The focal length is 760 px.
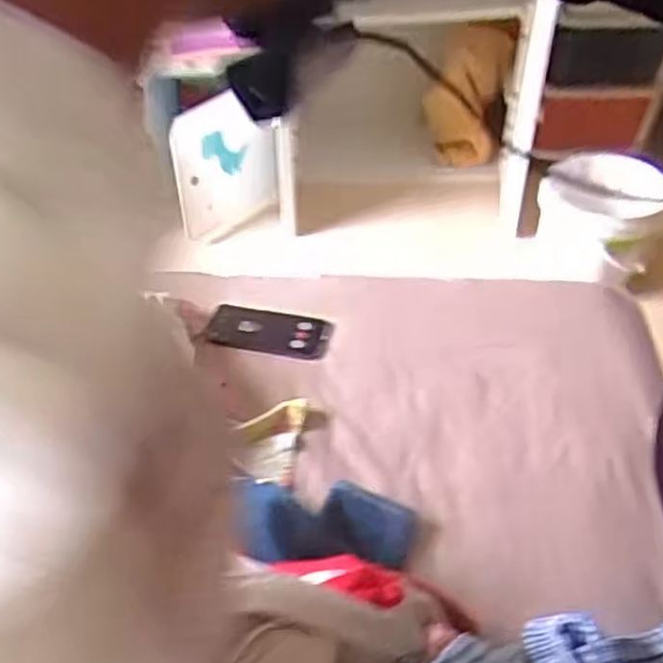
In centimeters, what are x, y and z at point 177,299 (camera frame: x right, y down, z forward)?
(-20.5, -4.1, 99.9)

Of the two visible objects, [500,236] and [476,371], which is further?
[500,236]

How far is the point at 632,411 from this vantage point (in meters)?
0.95

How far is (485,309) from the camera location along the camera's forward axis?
1001 mm

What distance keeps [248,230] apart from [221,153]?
0.919 ft

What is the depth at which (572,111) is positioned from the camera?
170.8 cm

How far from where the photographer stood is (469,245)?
189.6 cm

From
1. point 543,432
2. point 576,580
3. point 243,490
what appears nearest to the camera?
point 243,490

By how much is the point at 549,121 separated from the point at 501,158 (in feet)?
0.49

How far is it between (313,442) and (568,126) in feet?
3.77

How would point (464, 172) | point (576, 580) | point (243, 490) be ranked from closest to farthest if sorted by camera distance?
point (243, 490), point (576, 580), point (464, 172)

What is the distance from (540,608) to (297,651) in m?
0.37

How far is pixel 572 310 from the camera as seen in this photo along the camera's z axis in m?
0.98

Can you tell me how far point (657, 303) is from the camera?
164.2 centimetres

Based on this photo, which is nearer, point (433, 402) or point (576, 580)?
point (576, 580)

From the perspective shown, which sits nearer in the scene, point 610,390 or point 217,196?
point 610,390

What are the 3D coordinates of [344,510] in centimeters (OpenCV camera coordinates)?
(1.4, 18.8, 78.3)

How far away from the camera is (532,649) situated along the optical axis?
61.2 centimetres

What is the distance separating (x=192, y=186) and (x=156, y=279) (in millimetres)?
799

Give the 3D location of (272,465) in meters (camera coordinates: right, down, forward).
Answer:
(-0.068, 0.155, 0.864)

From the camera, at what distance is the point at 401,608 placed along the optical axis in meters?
0.54

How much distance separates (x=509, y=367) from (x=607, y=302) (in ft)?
0.50

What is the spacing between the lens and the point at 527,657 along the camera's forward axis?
609 mm
